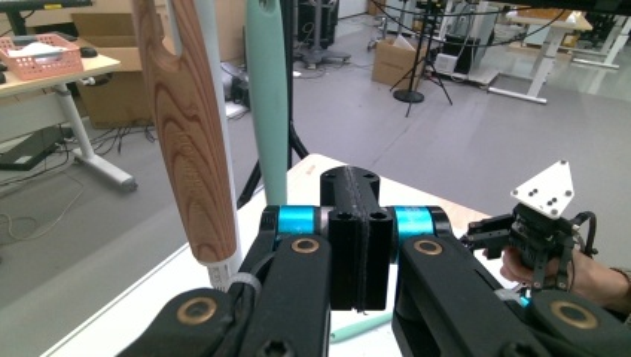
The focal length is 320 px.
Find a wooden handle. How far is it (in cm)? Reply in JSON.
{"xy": [177, 76], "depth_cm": 10.3}
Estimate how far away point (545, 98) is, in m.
3.01
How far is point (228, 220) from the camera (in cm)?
14.6
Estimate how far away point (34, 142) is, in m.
1.87
